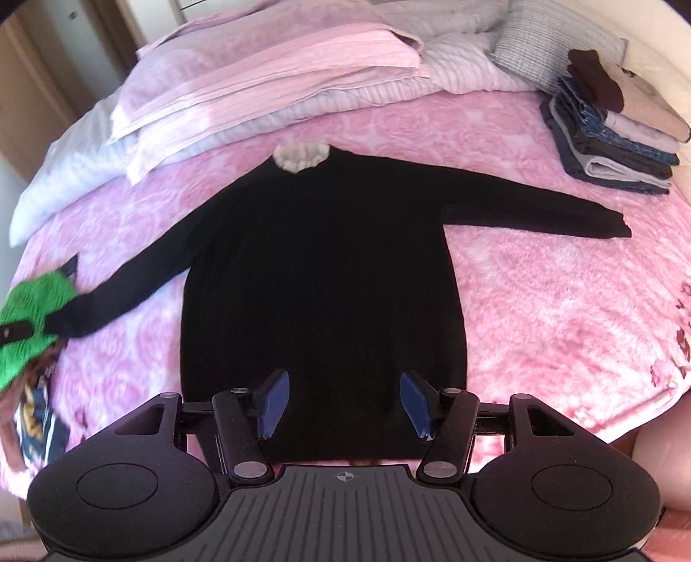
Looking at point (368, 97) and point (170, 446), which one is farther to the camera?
point (368, 97)

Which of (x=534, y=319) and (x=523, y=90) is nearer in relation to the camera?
(x=534, y=319)

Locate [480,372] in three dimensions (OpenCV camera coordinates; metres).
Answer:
(0.176, 0.091, 0.387)

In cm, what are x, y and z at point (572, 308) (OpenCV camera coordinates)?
(35.0, 0.9, 40.7)

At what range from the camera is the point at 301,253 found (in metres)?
0.492

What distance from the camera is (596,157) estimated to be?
0.463 m

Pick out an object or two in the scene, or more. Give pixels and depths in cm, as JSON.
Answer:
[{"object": "black sweater", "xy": [319, 268], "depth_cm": 47.4}]

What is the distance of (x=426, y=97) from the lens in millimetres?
674

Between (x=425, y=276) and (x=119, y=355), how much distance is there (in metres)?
0.539

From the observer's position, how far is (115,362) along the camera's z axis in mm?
460

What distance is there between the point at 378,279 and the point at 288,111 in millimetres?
473

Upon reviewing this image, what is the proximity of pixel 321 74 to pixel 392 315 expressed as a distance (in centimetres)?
54.4

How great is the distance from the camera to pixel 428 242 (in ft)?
1.576

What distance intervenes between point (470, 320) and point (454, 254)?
0.378ft

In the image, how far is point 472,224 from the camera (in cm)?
50.1

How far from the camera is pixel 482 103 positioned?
652mm

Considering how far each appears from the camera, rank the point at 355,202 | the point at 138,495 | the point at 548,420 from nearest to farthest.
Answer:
1. the point at 138,495
2. the point at 548,420
3. the point at 355,202

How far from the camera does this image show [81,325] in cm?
49.1
